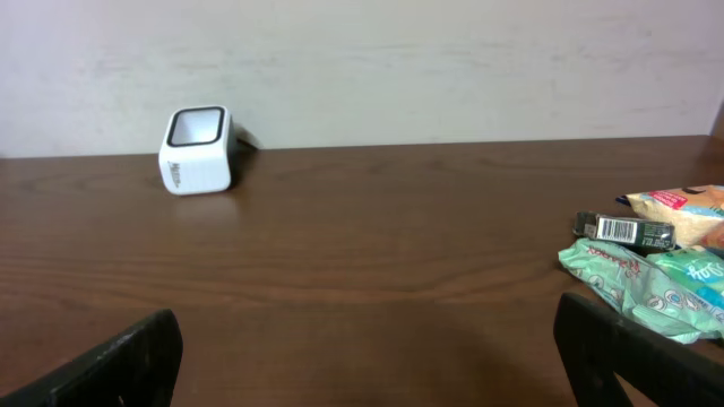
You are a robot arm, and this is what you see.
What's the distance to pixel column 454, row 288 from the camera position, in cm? 33.3
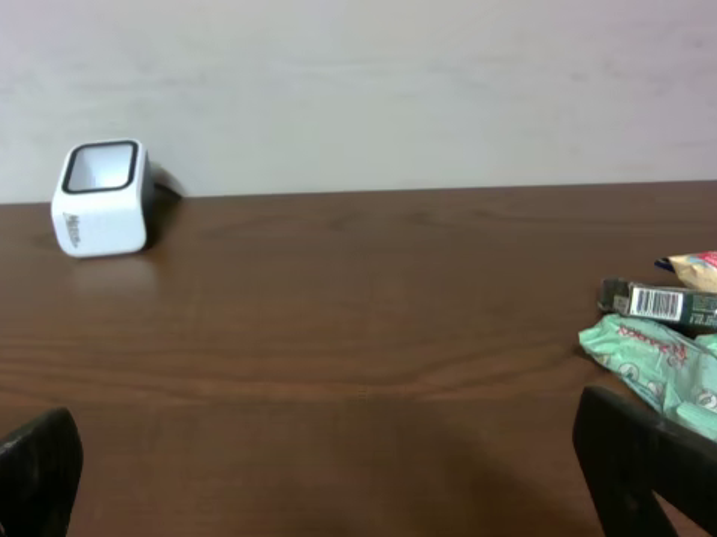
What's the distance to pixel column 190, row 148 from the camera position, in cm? 57.5
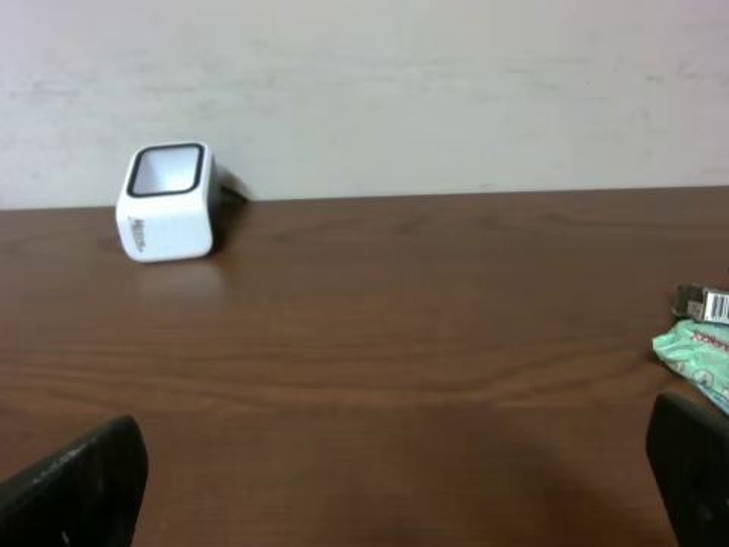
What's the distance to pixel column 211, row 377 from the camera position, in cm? 36.2
